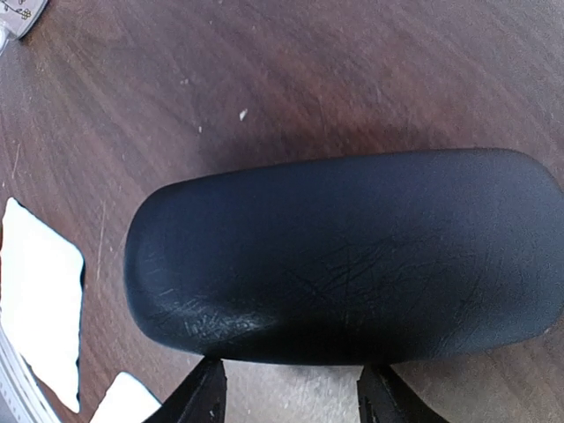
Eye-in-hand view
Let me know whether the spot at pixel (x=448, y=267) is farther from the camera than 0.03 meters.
Yes
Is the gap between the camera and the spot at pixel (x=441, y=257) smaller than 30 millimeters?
No
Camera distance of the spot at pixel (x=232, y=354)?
Roughly 8.2 centimeters.
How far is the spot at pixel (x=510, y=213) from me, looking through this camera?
Somewhere near 6.7 centimeters.
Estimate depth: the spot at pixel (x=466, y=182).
Roughly 7.3 centimeters from the viewpoint.
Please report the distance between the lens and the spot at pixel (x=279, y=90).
11.9 centimeters.
